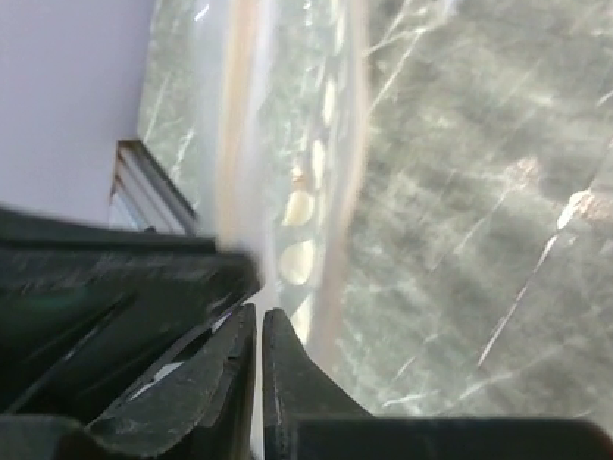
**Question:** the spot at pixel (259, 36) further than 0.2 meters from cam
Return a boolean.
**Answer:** true

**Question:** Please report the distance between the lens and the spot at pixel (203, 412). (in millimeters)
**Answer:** 88 millimeters

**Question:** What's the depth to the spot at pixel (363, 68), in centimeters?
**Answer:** 36 centimeters

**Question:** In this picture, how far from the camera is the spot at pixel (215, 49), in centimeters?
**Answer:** 51 centimeters

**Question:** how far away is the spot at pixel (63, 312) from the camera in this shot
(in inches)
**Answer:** 6 inches

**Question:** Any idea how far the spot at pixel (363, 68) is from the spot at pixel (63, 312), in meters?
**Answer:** 0.26 meters

